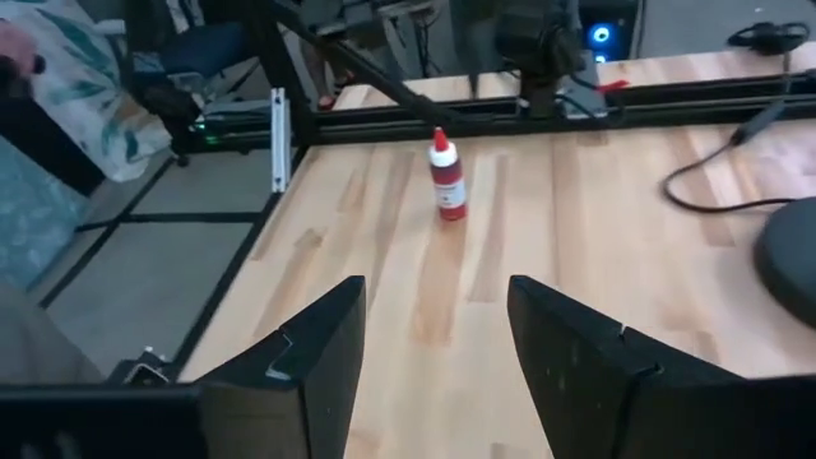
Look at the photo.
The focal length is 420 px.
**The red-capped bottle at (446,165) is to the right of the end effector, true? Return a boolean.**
True

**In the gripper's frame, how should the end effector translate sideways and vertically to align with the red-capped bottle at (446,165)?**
32 mm right, then 40 mm down

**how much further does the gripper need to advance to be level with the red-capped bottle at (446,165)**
346 mm

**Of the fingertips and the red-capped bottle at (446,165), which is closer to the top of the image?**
The red-capped bottle at (446,165)

